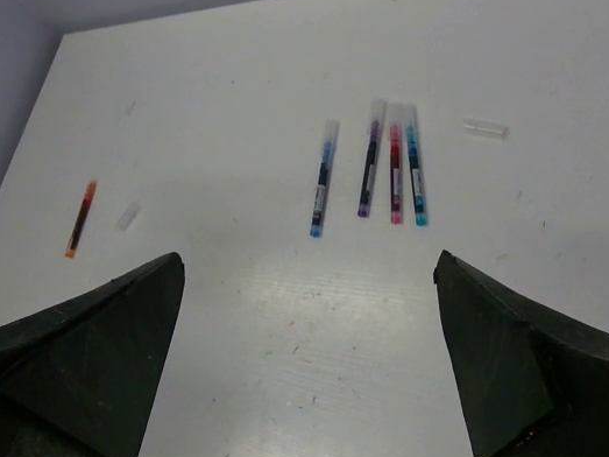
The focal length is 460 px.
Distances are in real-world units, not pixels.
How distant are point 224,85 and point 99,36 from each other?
337 mm

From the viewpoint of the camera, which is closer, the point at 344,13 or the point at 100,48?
the point at 344,13

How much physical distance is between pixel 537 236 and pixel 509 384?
1.178ft

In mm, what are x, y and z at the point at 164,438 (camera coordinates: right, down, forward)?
(-151, 227, 508)

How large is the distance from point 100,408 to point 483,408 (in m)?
0.086

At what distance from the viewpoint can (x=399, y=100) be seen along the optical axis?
1.673 ft

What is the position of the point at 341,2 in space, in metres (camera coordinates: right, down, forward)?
(0.050, -0.300, 0.593)

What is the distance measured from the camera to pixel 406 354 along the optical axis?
0.425 metres

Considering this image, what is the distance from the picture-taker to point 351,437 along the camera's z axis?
0.425 metres

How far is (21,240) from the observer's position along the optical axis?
719 millimetres

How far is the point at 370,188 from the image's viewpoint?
0.490 metres

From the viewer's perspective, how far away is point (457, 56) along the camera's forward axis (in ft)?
1.625

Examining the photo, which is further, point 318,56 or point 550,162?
point 318,56

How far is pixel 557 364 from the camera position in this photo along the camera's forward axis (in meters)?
0.072

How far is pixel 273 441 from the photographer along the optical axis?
456 mm

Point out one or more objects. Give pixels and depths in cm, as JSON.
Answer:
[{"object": "orange pen", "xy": [82, 218], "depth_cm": 67.3}, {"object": "loose pen cap", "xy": [127, 216], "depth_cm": 63.7}]

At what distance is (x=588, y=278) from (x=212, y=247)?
0.396 metres

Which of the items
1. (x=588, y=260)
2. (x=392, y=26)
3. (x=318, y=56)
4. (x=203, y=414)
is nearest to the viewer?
(x=588, y=260)
